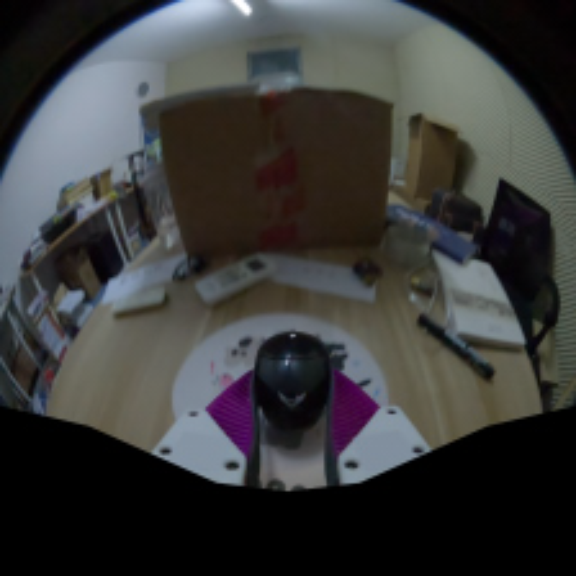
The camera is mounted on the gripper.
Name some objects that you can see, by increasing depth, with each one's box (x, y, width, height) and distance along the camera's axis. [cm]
1. black marker pen: [417, 314, 77, 67]; 25.6 cm
2. round white mat: [172, 314, 216, 103]; 26.0 cm
3. cardboard box: [157, 90, 234, 167]; 34.7 cm
4. small brown object: [352, 257, 29, 28]; 36.6 cm
5. white remote control: [195, 255, 80, 51]; 37.0 cm
6. white paper sheet: [273, 255, 102, 48]; 39.6 cm
7. white paper sheet: [103, 255, 82, 48]; 42.4 cm
8. cardboard box: [406, 113, 52, 88]; 129.7 cm

